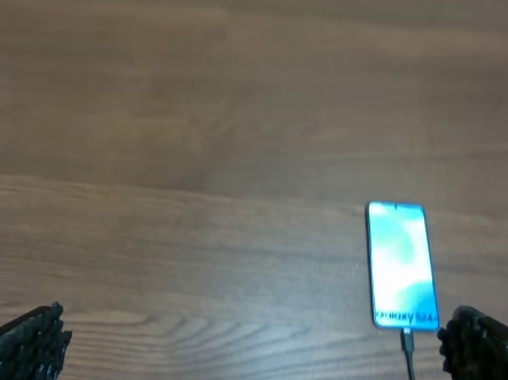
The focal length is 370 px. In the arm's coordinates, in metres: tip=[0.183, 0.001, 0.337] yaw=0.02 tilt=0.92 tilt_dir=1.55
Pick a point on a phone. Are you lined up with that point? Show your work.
Phone: pixel (399, 258)
Where the gripper would land if lowered vertically: (222, 370)
Offset right in the image ≈ 0.216 m
Offset up in the image ≈ 0.130 m
Image right, in the arm's axes = (cos(yaw), sin(yaw)) = (cos(0.02), sin(0.02)) = (1.000, 0.020)
Image up, in the arm's axes = (-sin(yaw), cos(yaw)) = (-0.020, 1.000)
Move = offset right × image right + offset up × image up = 0.216 × (1.000, 0.020) + 0.130 × (-0.020, 1.000) = (0.213, 0.134) m
Target = tip + move = (0.183, 0.001) + (0.213, 0.134) = (0.396, 0.135) m
Length of the move = √(0.213² + 0.134²) = 0.252 m
Lined up (within 0.02 m)? 0.252 ≥ 0.02, so no
